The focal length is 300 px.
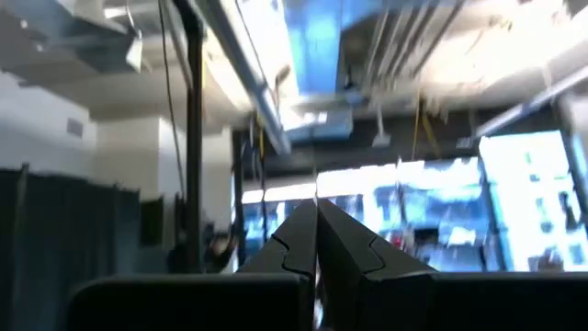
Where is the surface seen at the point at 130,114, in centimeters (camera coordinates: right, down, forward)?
(-185.6, -58.3, 341.5)

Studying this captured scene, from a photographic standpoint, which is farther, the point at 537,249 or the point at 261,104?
the point at 537,249

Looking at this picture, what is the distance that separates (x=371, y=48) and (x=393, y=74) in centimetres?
54.5

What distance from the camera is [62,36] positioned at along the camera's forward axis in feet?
7.644

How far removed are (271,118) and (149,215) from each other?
161.1 centimetres

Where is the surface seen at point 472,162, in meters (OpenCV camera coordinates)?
(2.481, -0.042, 4.096)

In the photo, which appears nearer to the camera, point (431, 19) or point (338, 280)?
point (338, 280)

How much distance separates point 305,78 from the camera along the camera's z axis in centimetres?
324.6

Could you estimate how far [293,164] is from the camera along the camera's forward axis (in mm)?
4467

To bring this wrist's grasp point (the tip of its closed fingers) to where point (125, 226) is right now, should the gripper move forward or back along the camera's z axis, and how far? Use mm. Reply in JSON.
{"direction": "forward", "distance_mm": 2384}

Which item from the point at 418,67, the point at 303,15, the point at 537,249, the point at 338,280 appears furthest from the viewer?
the point at 537,249

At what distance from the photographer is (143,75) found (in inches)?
112.21

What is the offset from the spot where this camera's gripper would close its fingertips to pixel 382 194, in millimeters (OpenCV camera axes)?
(1261, 393, 4120)

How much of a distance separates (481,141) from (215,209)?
3.677m

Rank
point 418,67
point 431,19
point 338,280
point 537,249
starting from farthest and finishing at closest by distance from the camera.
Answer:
point 537,249, point 418,67, point 431,19, point 338,280

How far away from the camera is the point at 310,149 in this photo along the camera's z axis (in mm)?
4487

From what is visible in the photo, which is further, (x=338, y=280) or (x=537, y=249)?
(x=537, y=249)

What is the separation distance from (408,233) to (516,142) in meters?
1.881

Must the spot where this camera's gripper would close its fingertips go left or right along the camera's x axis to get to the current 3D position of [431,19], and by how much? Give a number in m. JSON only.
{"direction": "right", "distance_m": 1.243}

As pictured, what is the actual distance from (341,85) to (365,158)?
1251 mm

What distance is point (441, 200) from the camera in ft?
13.428

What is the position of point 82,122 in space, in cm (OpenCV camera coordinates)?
(-231.7, -46.8, 326.5)

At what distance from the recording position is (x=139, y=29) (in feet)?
7.892

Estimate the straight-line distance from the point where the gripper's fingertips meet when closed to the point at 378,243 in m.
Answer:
0.040

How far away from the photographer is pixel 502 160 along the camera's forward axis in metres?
3.973

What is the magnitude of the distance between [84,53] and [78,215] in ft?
4.517

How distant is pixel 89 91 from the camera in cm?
299.3
